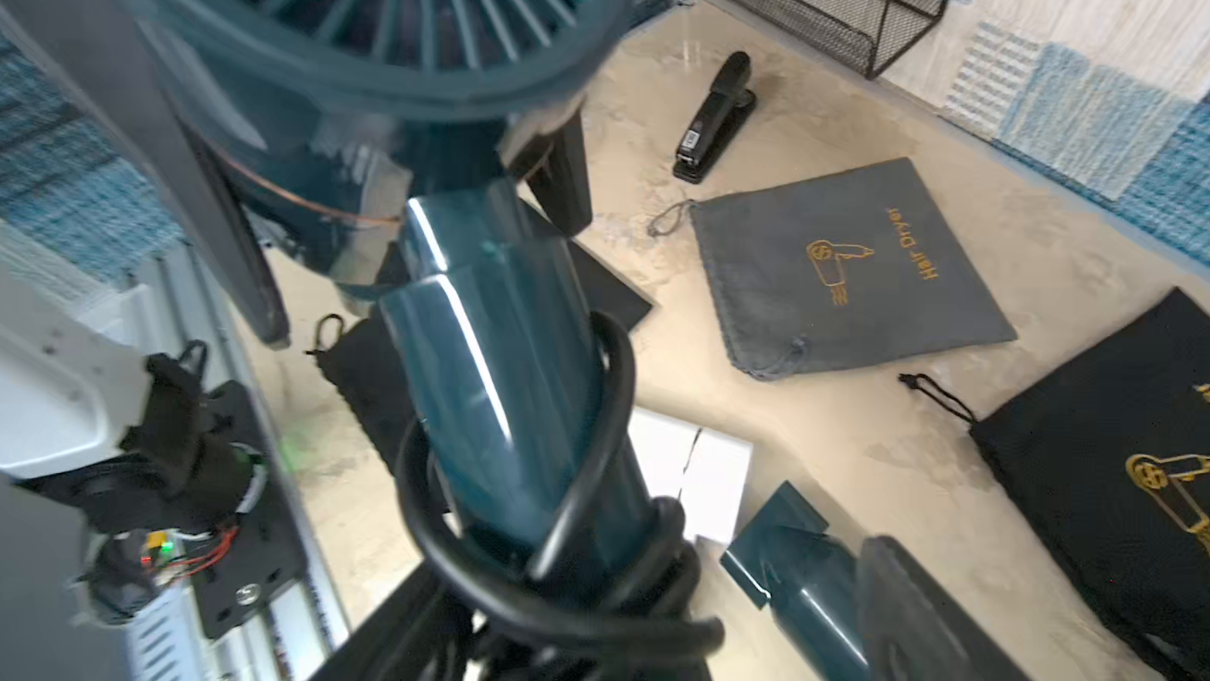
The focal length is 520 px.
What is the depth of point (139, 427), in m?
0.34
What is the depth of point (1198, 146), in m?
0.47
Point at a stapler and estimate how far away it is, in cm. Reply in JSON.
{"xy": [731, 101], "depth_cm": 60.0}
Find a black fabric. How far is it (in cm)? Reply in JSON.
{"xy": [1168, 417], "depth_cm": 41.4}
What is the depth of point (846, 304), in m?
0.49
